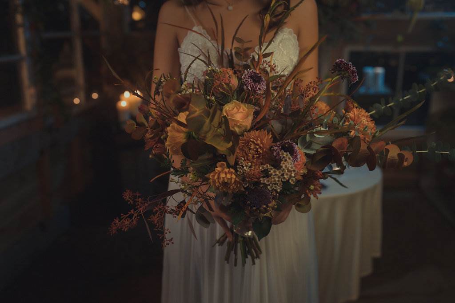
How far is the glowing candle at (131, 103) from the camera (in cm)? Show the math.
Endpoints: (118, 102), (141, 102)
True size ≈ 20.8 cm
Size in the image = 141 - 118 = 23 px
Focal length ≈ 450 px
Distance = focal length * true size / size in the image = 450 * 20.8 / 23 = 407.0 cm
